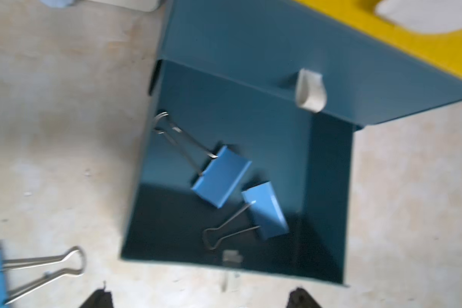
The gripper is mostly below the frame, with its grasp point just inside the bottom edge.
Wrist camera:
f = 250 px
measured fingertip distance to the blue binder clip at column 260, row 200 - 6.8 inches
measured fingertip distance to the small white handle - 4.7 inches
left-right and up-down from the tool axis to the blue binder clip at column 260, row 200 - right by 2.2 inches / down by 2.6 inches
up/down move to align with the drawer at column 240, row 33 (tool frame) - up by 3.2 inches
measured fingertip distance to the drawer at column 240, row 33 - 4.8 inches
